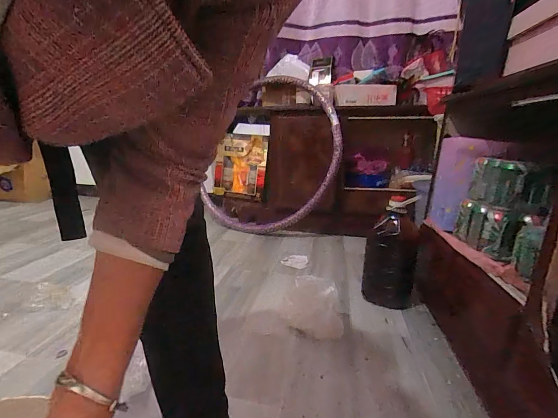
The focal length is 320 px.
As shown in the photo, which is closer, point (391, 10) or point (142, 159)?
point (142, 159)

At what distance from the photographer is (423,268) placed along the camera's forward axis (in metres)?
1.062

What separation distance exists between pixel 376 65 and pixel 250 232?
3.944 feet

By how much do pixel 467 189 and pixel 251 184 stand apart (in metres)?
1.255

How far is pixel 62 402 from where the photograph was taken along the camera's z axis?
23.1 centimetres

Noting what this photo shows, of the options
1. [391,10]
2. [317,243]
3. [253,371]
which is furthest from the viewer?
[391,10]

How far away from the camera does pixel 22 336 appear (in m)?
0.832

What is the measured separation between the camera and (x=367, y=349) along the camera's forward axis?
2.790 feet

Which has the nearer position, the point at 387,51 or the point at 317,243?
the point at 317,243

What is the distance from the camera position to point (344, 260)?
4.803 ft

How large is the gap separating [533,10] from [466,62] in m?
0.192

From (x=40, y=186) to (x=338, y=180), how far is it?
1966mm

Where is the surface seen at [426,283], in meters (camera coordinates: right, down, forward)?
(0.454, 0.230, 1.026)

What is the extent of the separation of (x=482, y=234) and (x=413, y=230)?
1.177 ft

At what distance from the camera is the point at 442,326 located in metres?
0.909

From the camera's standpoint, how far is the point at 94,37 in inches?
6.14

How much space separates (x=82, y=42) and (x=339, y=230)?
1.620 m

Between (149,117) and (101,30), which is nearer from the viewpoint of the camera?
(101,30)

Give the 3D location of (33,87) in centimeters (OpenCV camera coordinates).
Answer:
(-14.0, -6.9, 17.6)

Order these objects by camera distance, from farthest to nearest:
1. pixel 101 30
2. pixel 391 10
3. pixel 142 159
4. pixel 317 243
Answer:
pixel 391 10, pixel 317 243, pixel 142 159, pixel 101 30

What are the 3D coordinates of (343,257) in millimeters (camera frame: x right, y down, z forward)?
(289, 221, 1486)

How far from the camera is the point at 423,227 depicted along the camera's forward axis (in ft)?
3.738

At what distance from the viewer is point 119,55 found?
0.550 feet
